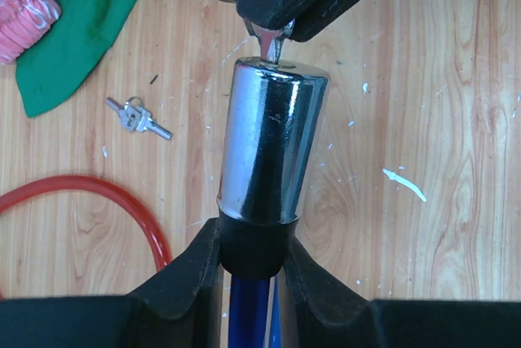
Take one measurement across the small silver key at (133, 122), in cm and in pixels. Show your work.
Real size ≈ 2.4 cm
Endpoints: (126, 129), (147, 110)
Size in the image = √((147 − 126)² + (129 − 110)²) = 28 px
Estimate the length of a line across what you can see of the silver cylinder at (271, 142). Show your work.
Real size ≈ 2.2 cm
Endpoints: (226, 136), (311, 148)
Size in the image = √((311 − 226)² + (148 − 136)²) = 86 px
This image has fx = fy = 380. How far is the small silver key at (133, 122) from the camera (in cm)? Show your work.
Depth = focal length × real size ÷ size in the image = 380 × 2.4 ÷ 28 = 32.6 cm
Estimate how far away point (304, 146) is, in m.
0.096
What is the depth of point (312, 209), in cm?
27.2
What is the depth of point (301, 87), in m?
0.087
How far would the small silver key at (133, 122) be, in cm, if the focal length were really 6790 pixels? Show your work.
Depth = focal length × real size ÷ size in the image = 6790 × 2.4 ÷ 28 = 582.0 cm
